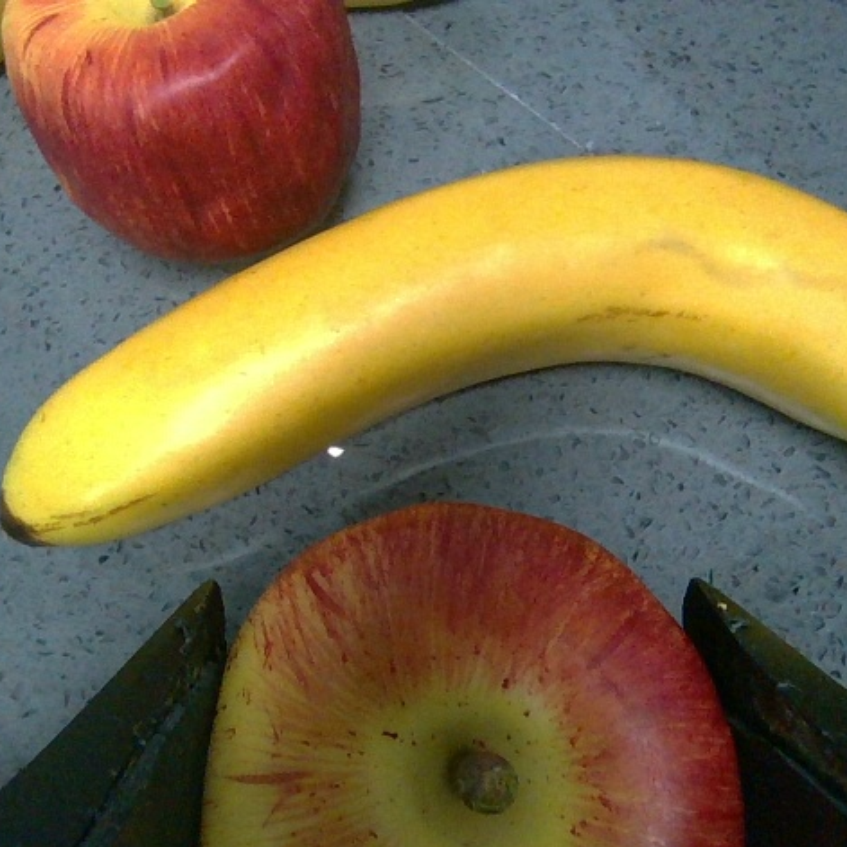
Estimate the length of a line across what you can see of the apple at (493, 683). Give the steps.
Physical size ~ 5.4 cm
Edge pixels: (225, 683), (711, 683)
Apparent size = 711 - 225 = 486 px
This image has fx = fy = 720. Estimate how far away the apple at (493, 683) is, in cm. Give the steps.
Depth = focal length * physical size / apparent size = 720 * 5.4 / 486 = 8.0 cm
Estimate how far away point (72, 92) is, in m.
0.121
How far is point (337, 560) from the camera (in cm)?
8.3
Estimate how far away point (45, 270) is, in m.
0.179
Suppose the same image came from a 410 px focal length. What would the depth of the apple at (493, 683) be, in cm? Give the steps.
Depth = focal length * physical size / apparent size = 410 * 5.4 / 486 = 4.6 cm
